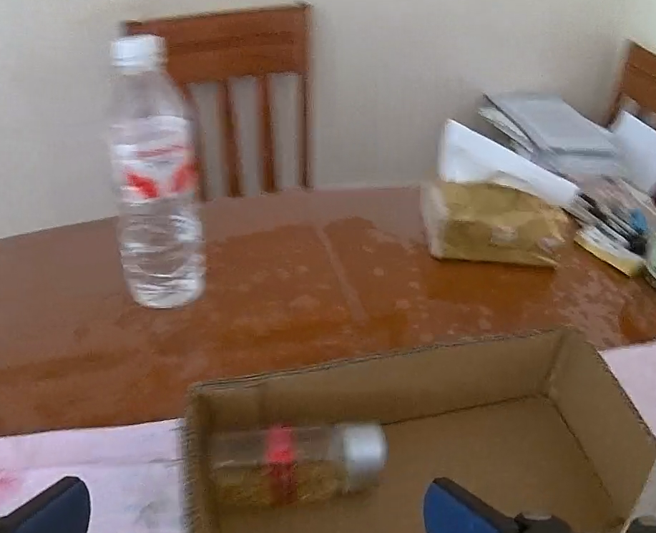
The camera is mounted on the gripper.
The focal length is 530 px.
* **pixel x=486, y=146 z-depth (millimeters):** 452
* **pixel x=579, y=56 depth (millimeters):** 1319
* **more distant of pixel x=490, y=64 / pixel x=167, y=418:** pixel x=490, y=64
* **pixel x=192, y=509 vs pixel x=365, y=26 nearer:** pixel x=192, y=509
